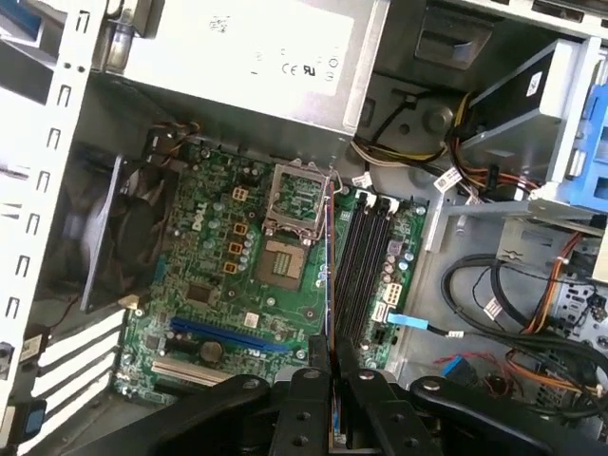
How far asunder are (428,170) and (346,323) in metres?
0.16

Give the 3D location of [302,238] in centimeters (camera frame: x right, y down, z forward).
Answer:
(-0.2, 0.6, 34.5)

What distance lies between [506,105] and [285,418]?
9.44 inches

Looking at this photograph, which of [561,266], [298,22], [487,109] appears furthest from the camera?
[561,266]

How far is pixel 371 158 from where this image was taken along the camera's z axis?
1.119 ft

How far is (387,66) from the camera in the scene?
33.9cm

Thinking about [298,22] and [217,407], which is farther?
[298,22]

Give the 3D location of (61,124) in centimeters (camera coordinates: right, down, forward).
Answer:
(-12.2, -5.4, 18.7)

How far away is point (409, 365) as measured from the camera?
360 millimetres

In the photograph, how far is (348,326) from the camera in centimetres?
34.5

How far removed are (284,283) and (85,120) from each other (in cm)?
20.9

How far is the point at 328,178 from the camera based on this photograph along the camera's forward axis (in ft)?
1.05

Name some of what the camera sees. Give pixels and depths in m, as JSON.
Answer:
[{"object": "motherboard", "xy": [219, 286], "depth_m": 0.349}]

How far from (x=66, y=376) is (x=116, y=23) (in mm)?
243

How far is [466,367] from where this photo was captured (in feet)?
1.03

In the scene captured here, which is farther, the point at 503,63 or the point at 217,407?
the point at 503,63

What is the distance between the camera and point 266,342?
35.1 centimetres

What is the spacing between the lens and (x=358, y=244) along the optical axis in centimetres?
34.2
